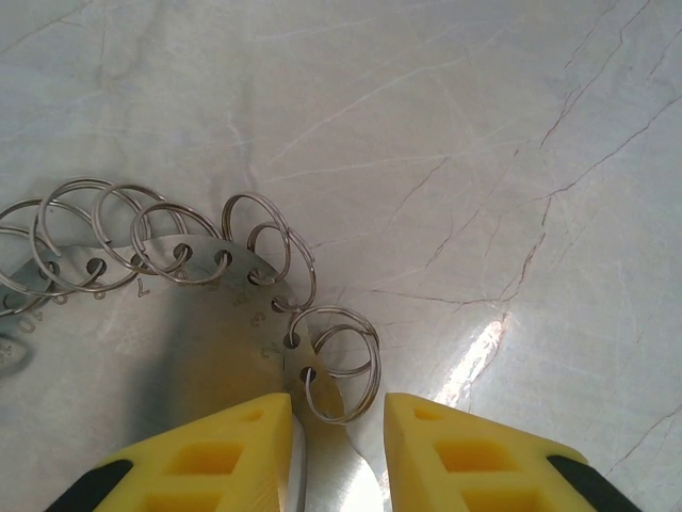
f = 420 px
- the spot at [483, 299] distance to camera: 0.12 m
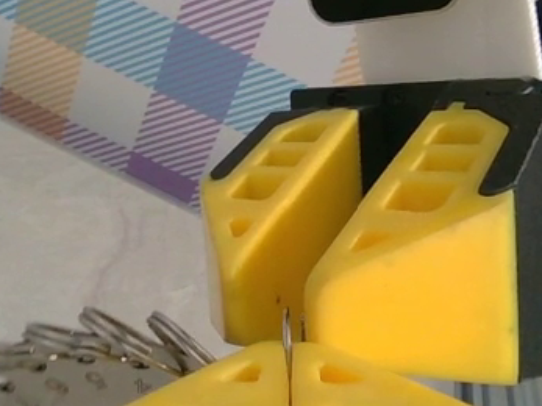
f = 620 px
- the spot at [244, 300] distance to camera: 0.11 m
